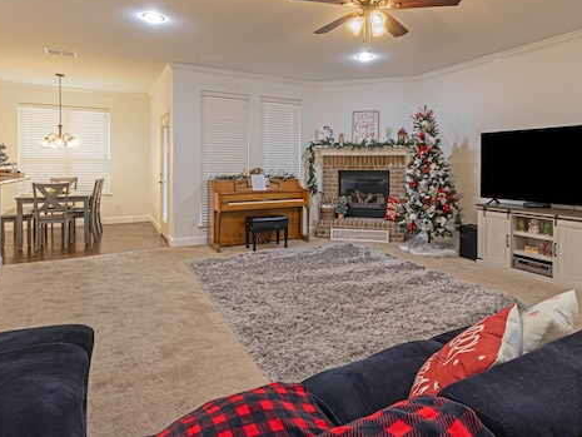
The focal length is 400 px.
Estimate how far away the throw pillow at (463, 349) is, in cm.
107.4
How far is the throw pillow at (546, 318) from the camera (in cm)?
110.4
